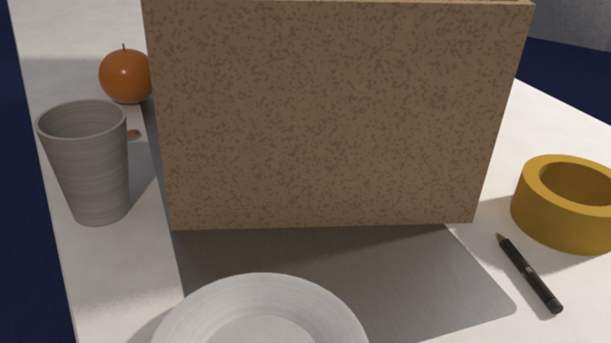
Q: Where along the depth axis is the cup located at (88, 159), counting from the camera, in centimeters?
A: Roughly 44.6 cm.
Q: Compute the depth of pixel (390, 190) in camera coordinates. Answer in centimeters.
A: Its depth is about 49.3 cm.
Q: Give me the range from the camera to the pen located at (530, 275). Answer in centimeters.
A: 45.5 cm or so.
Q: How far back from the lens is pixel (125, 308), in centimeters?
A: About 41.7 cm.
